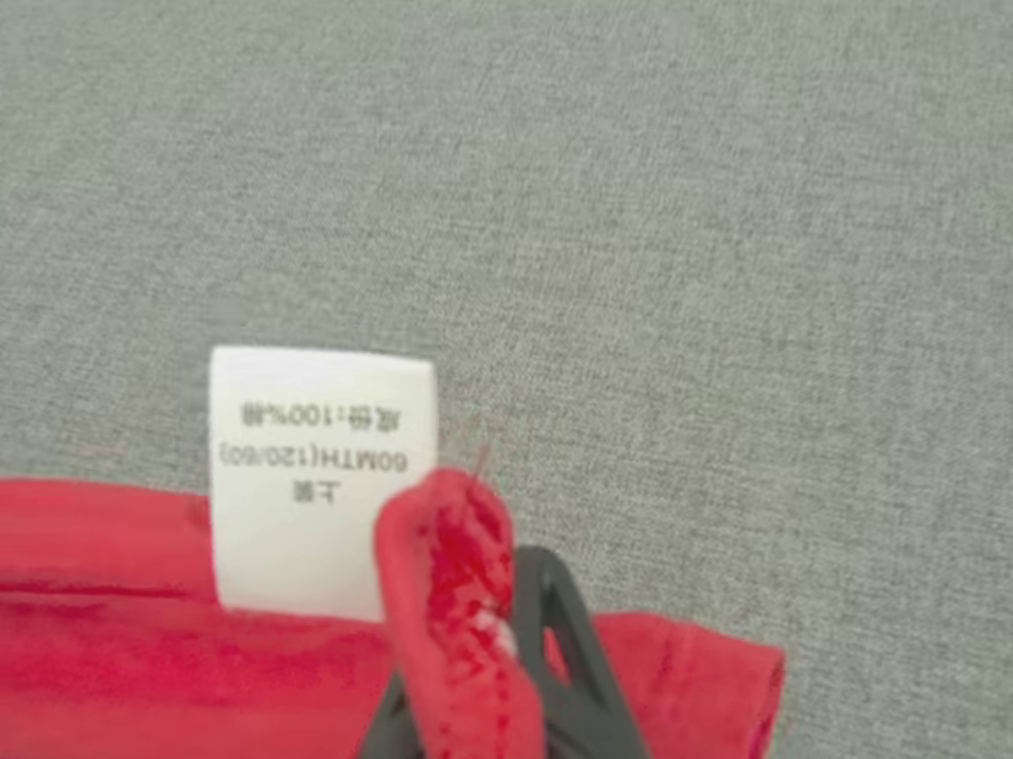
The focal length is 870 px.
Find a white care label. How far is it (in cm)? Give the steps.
Location: (323, 475)
Opposite edges: (314, 614), (325, 350)
Size in pixels = sqrt((325 - 314)^2 + (614 - 350)^2) = 264 px
Actual size ≈ 3.1 cm
Depth = focal length * actual size / size in pixels = 870 * 3.1 / 264 = 10.2 cm
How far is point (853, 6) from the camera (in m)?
0.235
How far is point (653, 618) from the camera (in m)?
0.155
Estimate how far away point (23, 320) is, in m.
0.221
